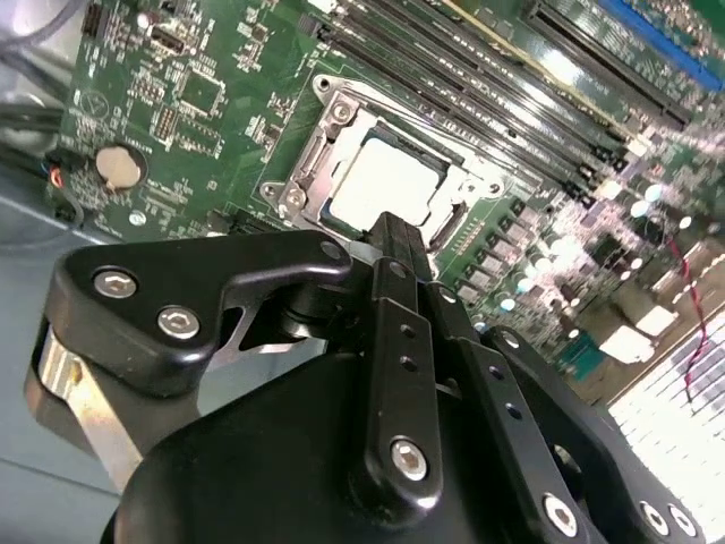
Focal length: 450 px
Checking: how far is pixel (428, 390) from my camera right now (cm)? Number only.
7.8

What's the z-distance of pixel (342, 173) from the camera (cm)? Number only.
20.8

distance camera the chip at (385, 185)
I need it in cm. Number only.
20.9

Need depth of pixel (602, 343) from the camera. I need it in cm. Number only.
23.2

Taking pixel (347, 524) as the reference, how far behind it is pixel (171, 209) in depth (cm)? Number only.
16.6

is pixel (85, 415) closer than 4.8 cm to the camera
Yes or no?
no

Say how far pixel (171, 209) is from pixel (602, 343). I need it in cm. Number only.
23.0

